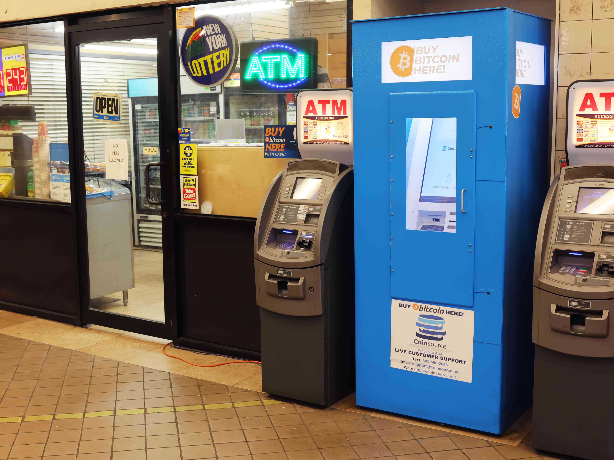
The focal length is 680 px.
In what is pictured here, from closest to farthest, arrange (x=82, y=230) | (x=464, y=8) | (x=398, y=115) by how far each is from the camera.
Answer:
1. (x=398, y=115)
2. (x=464, y=8)
3. (x=82, y=230)

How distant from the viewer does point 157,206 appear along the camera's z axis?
5.29 metres

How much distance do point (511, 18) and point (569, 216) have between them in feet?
3.28

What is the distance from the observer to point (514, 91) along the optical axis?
11.1 feet

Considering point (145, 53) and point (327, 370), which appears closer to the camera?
point (327, 370)

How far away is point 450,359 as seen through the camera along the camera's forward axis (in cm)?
360

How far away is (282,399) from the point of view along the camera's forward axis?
4.09m

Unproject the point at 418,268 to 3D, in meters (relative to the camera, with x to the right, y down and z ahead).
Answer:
(0.60, 0.21, 3.65)

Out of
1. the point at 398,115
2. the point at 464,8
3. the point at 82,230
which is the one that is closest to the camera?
the point at 398,115

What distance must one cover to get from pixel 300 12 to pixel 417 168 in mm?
1473

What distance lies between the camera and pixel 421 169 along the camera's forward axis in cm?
356

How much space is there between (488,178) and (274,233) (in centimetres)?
128

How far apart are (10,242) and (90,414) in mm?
2789

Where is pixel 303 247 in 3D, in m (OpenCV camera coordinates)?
(-0.02, 0.10, 3.81)

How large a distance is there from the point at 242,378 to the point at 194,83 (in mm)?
2101

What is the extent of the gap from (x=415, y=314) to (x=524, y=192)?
2.86ft

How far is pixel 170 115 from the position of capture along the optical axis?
4.90 metres

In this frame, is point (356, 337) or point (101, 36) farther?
point (101, 36)

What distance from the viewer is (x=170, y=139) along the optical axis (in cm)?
493

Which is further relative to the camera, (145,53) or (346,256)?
(145,53)

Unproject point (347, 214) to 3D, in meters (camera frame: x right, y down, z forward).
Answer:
(0.24, -0.09, 3.97)

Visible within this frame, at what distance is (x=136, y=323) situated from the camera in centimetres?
539

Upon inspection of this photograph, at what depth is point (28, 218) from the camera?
5950 mm
